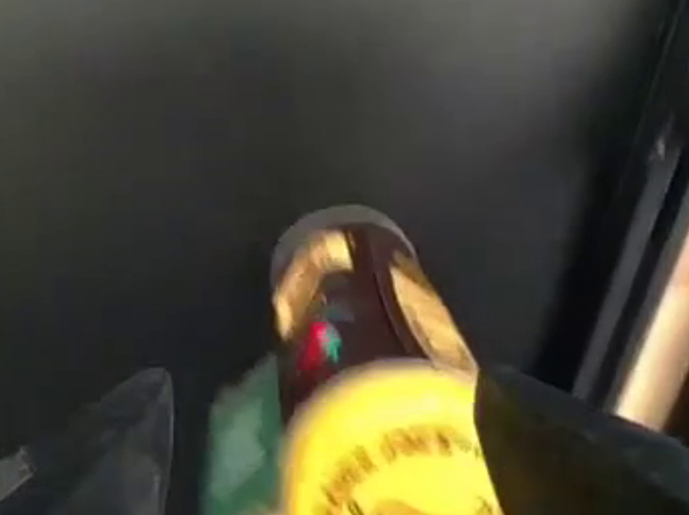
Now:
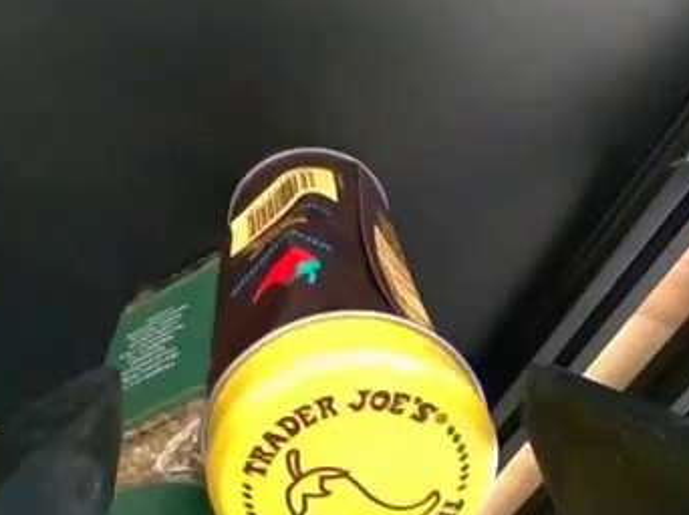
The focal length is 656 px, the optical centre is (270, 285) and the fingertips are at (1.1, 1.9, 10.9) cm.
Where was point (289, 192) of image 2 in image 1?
[309, 262]
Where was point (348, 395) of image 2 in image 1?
[381, 447]
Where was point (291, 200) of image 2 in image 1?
[312, 270]
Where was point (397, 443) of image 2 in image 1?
[436, 475]
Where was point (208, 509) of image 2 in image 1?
out of view
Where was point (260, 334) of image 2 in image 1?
[302, 398]
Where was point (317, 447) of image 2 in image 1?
[370, 492]
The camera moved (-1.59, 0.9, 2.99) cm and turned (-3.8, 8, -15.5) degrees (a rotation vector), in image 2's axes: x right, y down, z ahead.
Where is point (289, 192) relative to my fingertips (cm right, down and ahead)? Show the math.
In image 1: (309, 262)
Lens distortion: small
With the camera's turn undone = (309, 262) rotated by (3.8, -8, 15.5) degrees = (229, 218)
Shift in x = 229 - 289 = -60 px
Pixels from centre = 229 - 270 = -41 px
Depth = (focal length · move right - pixels from centre · move ahead) / shift = (656 · (-1.59) - (-41) · 2.99) / (-60) = (-1043.04 - (-122.59)) / (-60) = -920.45 / (-60) = 15.3 cm
Right of the camera = (x - centre x) · depth / focal length = (289 - 270) · 15.3 / 656 = 0.4 cm
Down from the camera = (y - centre y) · depth / focal length = (192 - 285) · 15.3 / 656 = -2.2 cm
From the fingertips = (right, down, depth) - fingertips = (0.4, -2.2, 15.3) - (1.1, 1.9, 10.9) = (-0.7, -4.1, 4.4) cm
Between the fingers? no
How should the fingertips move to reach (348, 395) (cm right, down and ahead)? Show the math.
In image 1: (381, 447)
Lens distortion: small
With the camera's turn undone = (381, 447) rotated by (3.8, -8, 15.5) degrees = (248, 412)
Shift in x = 248 - 348 = -100 px
Pixels from centre = 248 - 270 = -22 px
Depth = (focal length · move right - pixels from centre · move ahead) / shift = (656 · (-1.59) - (-22) · 2.99) / (-100) = (-1043.04 - (-65.78)) / (-100) = -977.26 / (-100) = 9.8 cm
Right of the camera = (x - centre x) · depth / focal length = (348 - 270) · 9.8 / 656 = 1.2 cm
Down from the camera = (y - centre y) · depth / focal length = (395 - 285) · 9.8 / 656 = 1.6 cm
From the fingertips = (right, down, depth) - fingertips = (1.2, 1.6, 9.8) - (1.1, 1.9, 10.9) = (0.1, -0.3, -1.1) cm
Between the fingers? yes
